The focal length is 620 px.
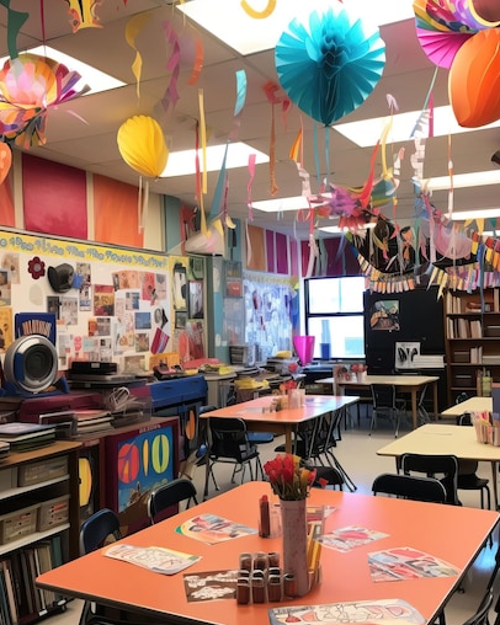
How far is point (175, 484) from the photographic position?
3.09 meters

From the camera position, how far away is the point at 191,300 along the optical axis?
782 cm

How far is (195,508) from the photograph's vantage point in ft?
9.27

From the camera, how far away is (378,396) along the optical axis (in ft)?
28.2

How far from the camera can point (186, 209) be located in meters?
7.77

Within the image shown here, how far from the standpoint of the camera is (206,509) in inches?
110

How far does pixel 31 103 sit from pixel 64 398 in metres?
1.82

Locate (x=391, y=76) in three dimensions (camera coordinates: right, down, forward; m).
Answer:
(0.91, -1.51, 3.99)

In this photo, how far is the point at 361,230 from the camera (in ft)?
26.2

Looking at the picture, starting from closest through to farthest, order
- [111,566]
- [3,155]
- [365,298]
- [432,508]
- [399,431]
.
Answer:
1. [111,566]
2. [432,508]
3. [3,155]
4. [399,431]
5. [365,298]

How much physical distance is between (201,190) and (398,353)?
7.59 meters

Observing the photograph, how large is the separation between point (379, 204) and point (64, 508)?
3.65m

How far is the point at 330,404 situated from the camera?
20.2 ft

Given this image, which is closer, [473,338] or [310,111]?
[310,111]

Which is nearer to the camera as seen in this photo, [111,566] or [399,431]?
[111,566]

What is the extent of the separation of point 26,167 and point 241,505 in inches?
153

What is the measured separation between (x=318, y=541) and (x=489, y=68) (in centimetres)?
193

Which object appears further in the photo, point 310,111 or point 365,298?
point 365,298

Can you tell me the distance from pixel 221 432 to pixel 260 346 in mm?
4401

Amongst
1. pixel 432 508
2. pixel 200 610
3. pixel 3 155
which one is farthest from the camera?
pixel 3 155

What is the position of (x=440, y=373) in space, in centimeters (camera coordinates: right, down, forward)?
(310, 100, 1003)

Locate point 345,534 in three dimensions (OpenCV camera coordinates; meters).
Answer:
(0.37, 0.87, 2.40)

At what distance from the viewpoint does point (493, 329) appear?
988 cm
